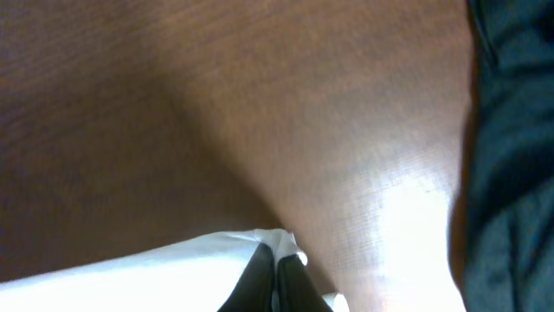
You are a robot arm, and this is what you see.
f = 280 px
Does the point at (341, 217) appear closer to the camera than the point at (191, 36) in this picture? (Y/N)
Answer: N.
Range to the point at (128, 273)? [inches]
Answer: 7.3
Report the depth value at the point at (269, 260). [inches]
Answer: 3.2
